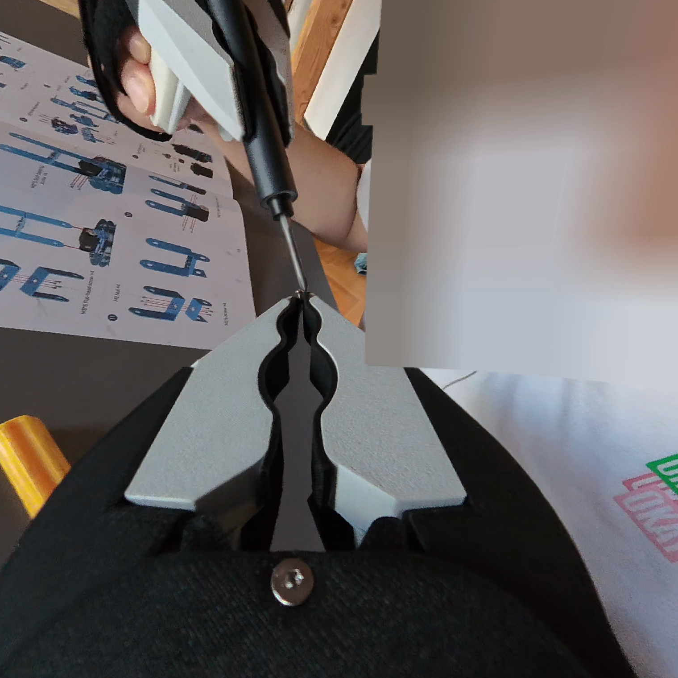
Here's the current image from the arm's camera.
The estimated depth of the spot at (340, 362) from the camera is 10 cm.
In camera coordinates, the spot at (321, 506) has a depth of 19 cm.
From the lens, the spot at (291, 160) is about 36 cm away.
The spot at (180, 198) is at a depth of 29 cm.
distance from the spot at (72, 392) to the spot at (180, 198) is roughly 20 cm
